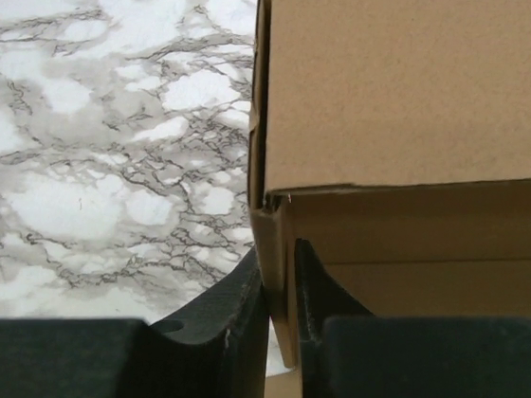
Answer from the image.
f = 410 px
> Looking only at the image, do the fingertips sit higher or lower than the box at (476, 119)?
Lower.
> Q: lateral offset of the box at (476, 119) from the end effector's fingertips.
Right by 1.6 in.
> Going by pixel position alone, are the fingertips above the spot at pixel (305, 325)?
Yes.
